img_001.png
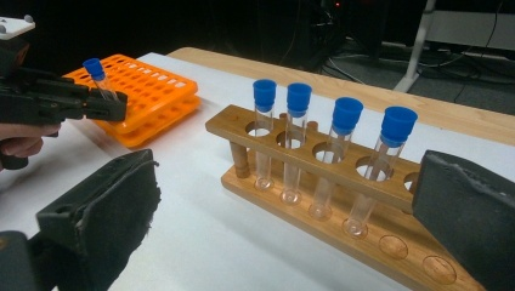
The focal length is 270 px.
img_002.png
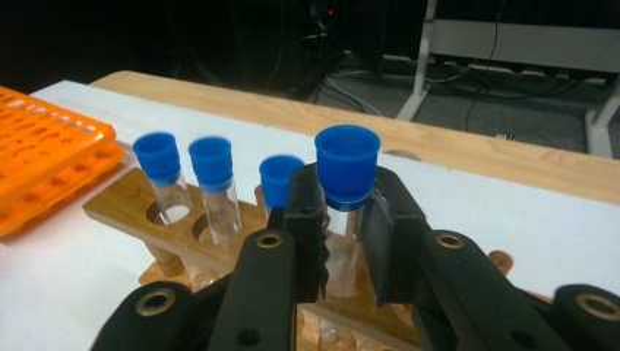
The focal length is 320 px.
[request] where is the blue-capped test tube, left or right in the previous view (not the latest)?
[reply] right
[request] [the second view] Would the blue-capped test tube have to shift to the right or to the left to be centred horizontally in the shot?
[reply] right
